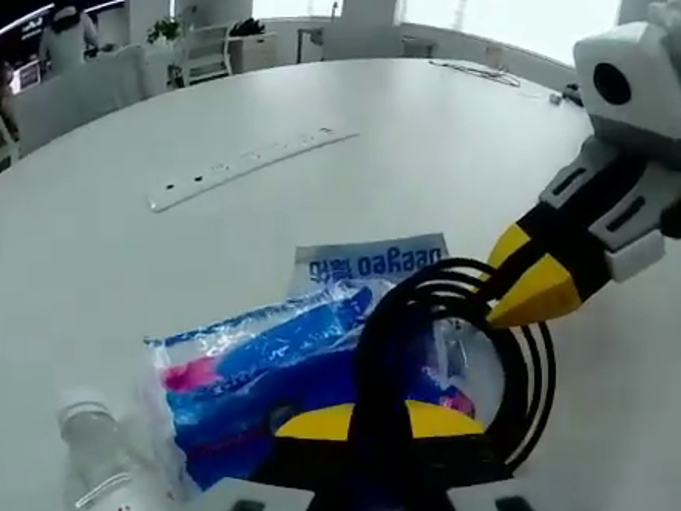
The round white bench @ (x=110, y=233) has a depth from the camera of 26 cm.
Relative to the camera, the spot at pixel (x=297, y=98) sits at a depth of 58 cm.
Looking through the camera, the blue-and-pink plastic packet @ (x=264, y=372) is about 13 cm away.
